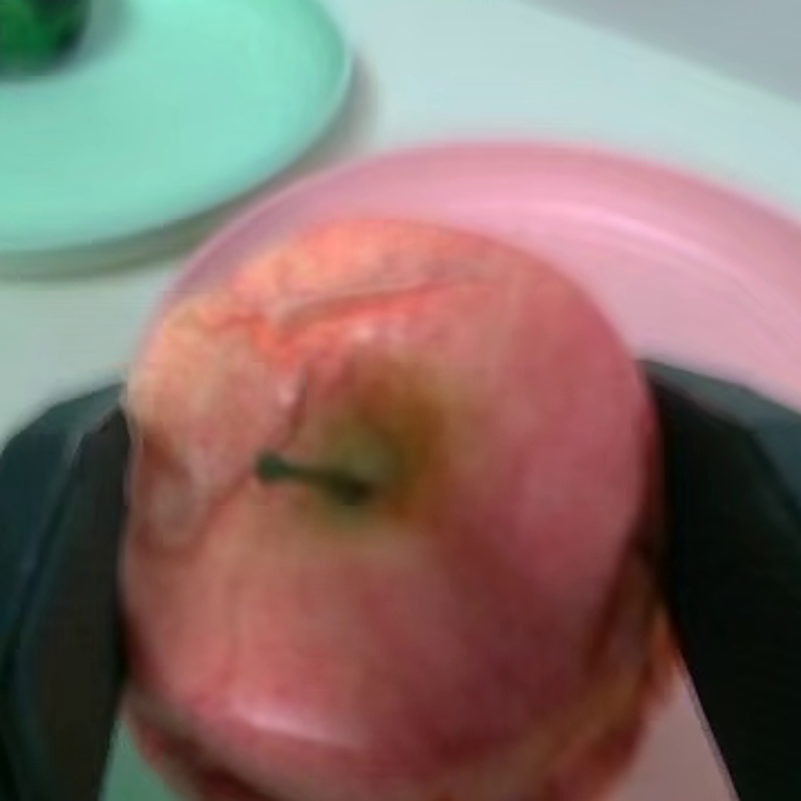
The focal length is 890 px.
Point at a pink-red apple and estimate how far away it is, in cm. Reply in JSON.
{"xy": [399, 638], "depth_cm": 7.3}
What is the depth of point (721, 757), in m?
0.073
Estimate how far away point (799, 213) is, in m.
0.271
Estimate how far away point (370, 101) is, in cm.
31.7
